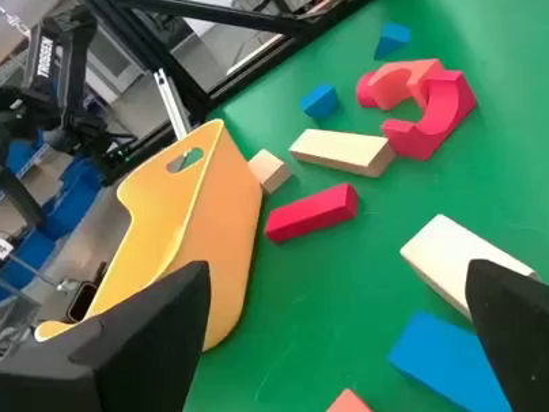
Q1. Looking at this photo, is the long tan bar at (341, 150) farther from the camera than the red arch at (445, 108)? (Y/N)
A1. Y

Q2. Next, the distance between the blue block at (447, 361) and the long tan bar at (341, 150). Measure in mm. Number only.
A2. 203

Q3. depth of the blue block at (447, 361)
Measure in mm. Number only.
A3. 185

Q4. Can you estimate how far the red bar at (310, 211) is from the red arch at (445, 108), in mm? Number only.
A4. 118

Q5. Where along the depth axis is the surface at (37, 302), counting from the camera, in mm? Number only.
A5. 3642

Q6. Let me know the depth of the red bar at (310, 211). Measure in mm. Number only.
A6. 323

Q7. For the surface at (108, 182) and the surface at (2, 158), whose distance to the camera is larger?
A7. surface at (108, 182)

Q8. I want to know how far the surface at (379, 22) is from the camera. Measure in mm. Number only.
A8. 553

